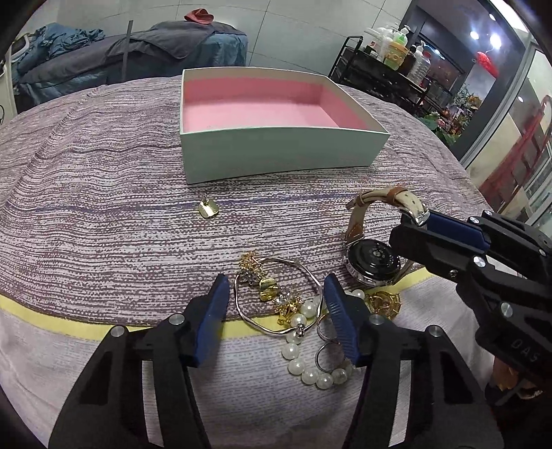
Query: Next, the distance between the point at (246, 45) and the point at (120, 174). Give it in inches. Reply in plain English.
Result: The distance from the point at (246, 45) to the point at (120, 174) is 40.6 inches.
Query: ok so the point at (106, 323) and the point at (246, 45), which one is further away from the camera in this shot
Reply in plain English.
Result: Between the point at (106, 323) and the point at (246, 45), the greater distance from the camera belongs to the point at (246, 45).
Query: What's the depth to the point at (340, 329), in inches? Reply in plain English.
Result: In camera coordinates, the point at (340, 329) has a depth of 3.4 inches.
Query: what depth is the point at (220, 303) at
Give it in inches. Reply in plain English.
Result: The distance from the camera to the point at (220, 303) is 4.0 inches.
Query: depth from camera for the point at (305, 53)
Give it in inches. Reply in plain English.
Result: Relative to the camera, the point at (305, 53) sits at a depth of 36.9 inches.
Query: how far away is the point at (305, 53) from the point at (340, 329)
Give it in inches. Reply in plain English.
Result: The point at (340, 329) and the point at (305, 53) are 53.4 inches apart.
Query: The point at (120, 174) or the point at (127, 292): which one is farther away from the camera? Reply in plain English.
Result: Measured from the camera, the farther of the point at (120, 174) and the point at (127, 292) is the point at (120, 174).
